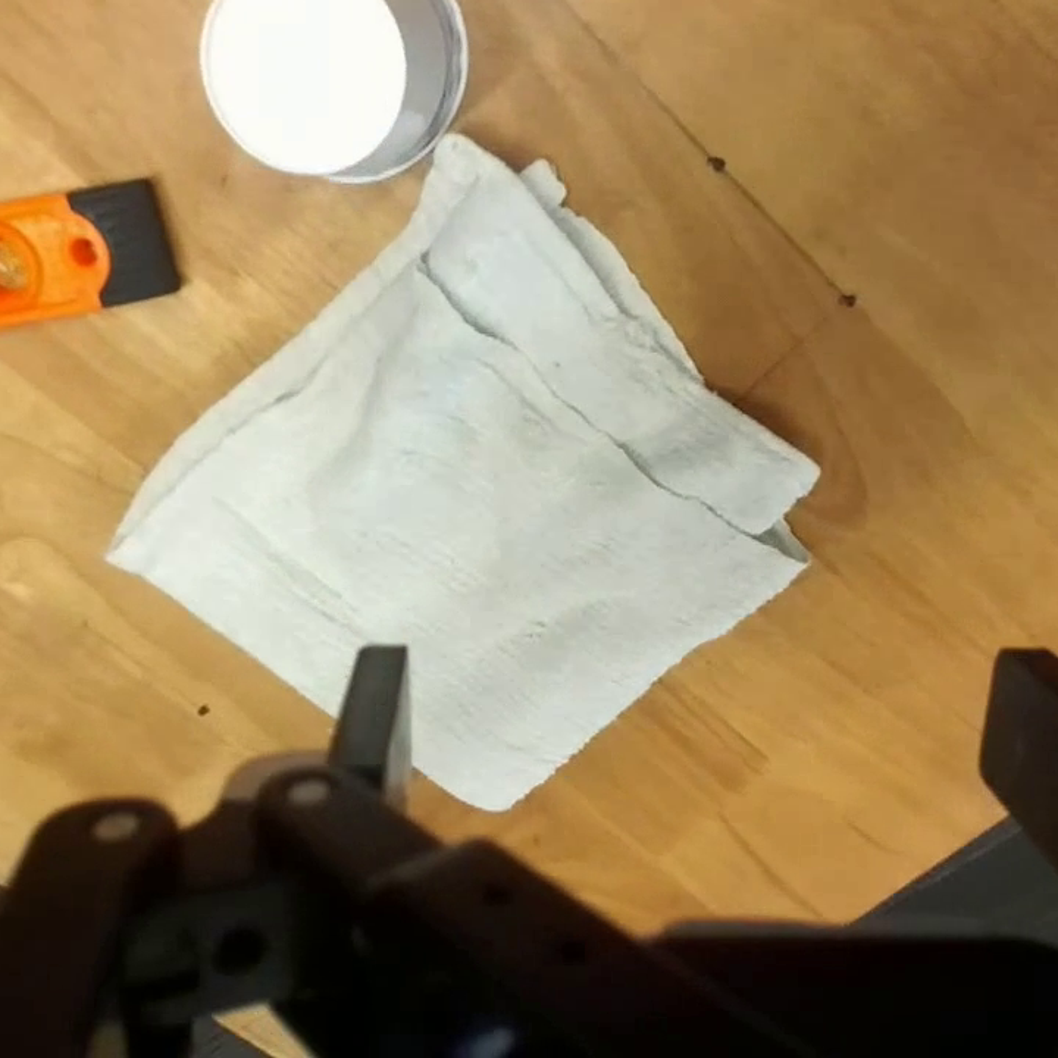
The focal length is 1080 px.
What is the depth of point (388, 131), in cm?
27.9
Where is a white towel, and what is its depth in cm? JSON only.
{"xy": [476, 487], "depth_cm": 41.1}
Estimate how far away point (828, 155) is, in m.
0.364
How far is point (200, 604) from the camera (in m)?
0.435
